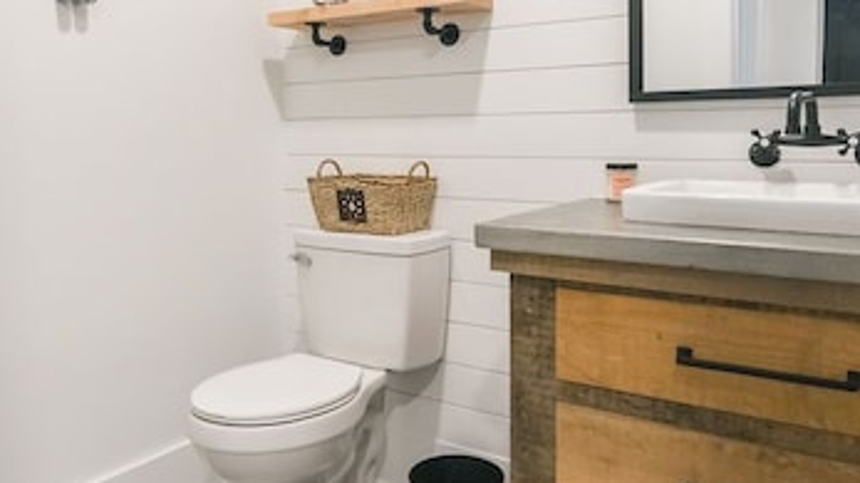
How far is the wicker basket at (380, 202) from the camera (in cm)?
226.0
